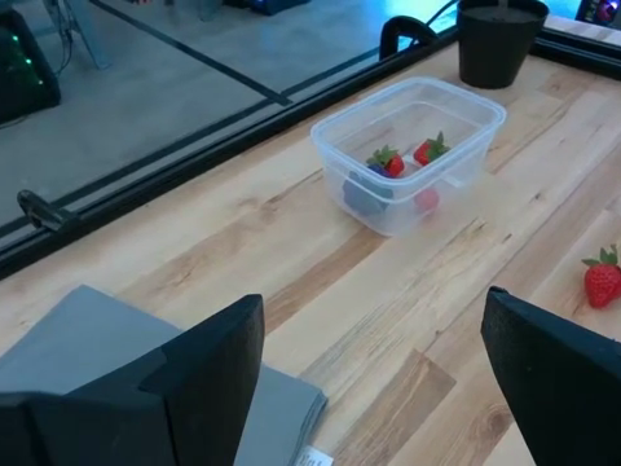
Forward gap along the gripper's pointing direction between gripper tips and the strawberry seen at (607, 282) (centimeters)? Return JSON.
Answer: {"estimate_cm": 20.9}
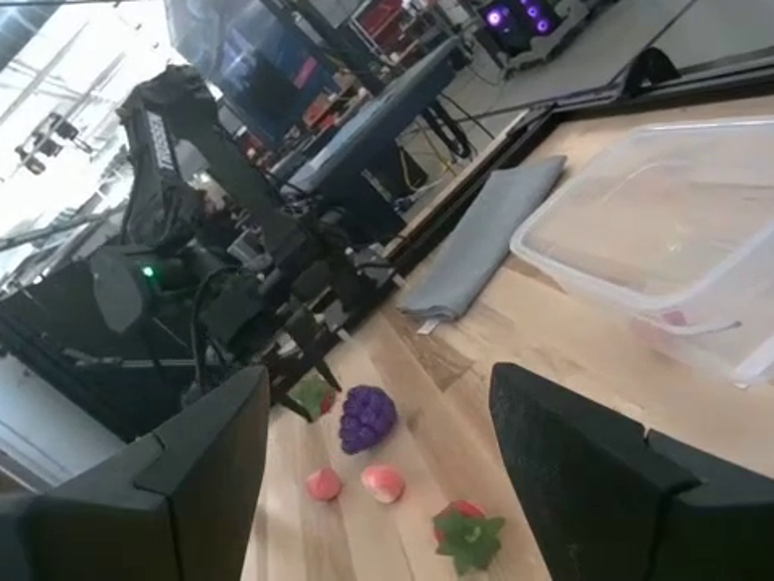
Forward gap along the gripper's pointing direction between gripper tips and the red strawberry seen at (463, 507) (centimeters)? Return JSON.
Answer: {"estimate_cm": 15.5}
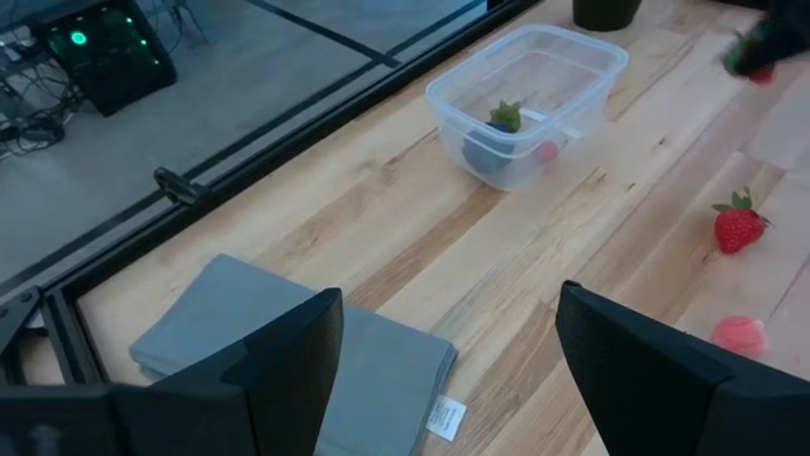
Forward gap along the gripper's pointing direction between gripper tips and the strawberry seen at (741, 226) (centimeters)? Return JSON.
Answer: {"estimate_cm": 20.6}
